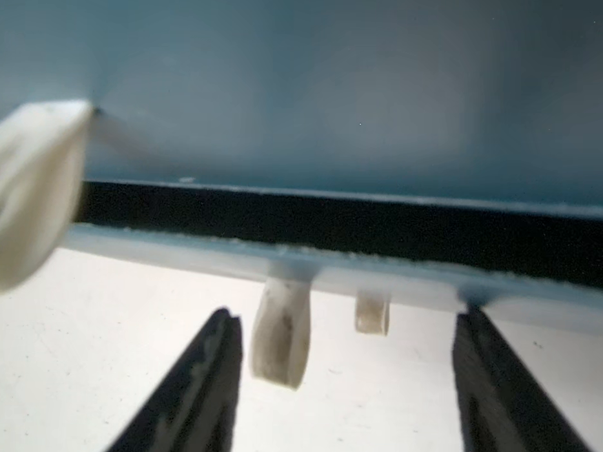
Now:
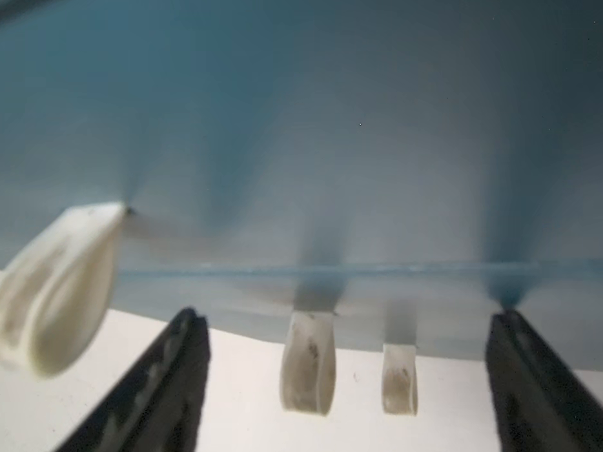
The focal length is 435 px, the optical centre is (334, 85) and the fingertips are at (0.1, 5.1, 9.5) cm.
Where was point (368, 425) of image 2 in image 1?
[340, 348]
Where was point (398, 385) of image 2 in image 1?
[371, 306]
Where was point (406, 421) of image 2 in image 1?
[378, 341]
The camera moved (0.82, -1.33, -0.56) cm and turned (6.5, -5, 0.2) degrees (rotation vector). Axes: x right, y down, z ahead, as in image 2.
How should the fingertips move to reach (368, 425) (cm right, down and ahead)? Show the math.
Match in image 1: (340, 348)
Lens distortion: small, but non-square pixels can throw off triangulation
Depth ≈ 19.9 cm
Right of the camera ≈ 1.5 cm
Down from the camera ≈ 14.5 cm
From the fingertips = (right, down, depth) − fingertips = (1.5, 14.5, 19.9) − (0.1, 5.1, 9.5) = (1.4, 9.4, 10.4) cm
Between the fingers? no
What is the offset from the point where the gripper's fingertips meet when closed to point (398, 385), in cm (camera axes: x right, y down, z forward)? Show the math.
Match in image 1: (371, 306)
Lens distortion: small, but non-square pixels can throw off triangulation
Depth ≈ 16.3 cm
Right of the camera ≈ 2.4 cm
Down from the camera ≈ 10.5 cm
From the fingertips = (right, down, depth) − fingertips = (2.4, 10.5, 16.3) − (0.1, 5.1, 9.5) = (2.3, 5.4, 6.8) cm
Between the fingers? no
